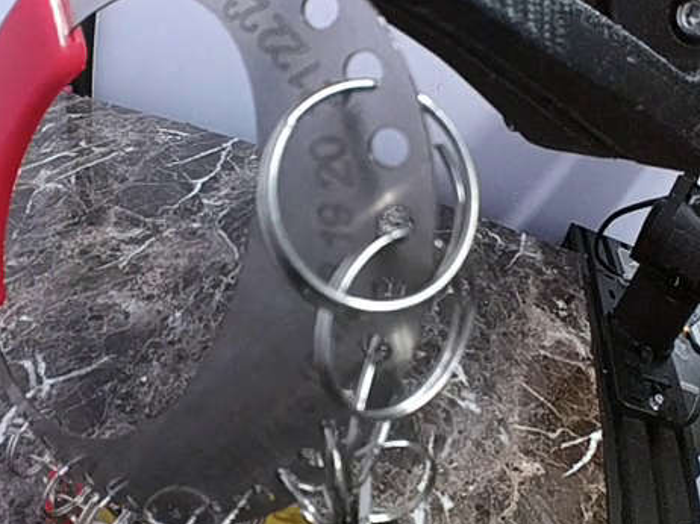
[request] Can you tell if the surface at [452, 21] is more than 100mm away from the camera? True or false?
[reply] false
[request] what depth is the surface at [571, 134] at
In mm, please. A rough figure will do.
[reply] 79
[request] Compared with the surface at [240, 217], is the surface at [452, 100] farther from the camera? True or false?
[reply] true
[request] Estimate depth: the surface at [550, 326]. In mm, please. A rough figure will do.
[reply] 405
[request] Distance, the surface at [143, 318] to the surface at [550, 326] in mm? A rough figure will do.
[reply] 312
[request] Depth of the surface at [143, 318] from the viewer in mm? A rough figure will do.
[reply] 316
